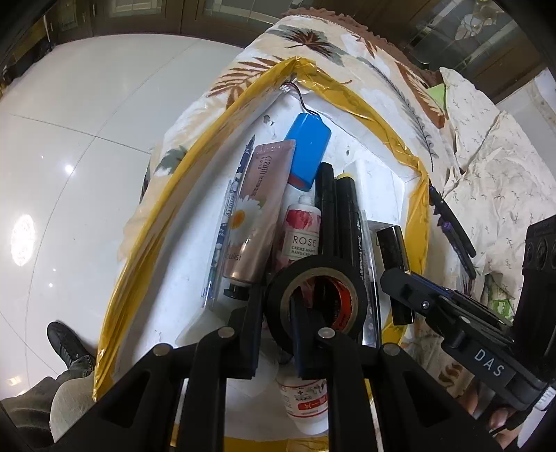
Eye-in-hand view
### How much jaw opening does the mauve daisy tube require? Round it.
1 in

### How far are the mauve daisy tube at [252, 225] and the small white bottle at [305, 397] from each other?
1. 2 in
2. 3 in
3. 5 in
3.

